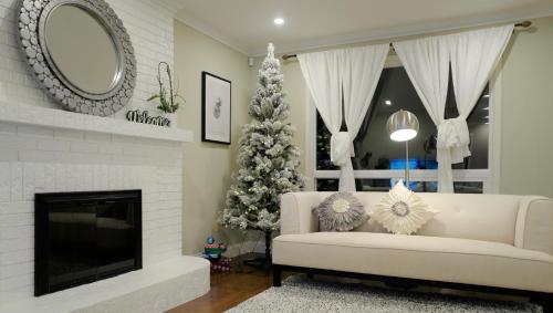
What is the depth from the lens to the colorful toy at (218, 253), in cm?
410.5
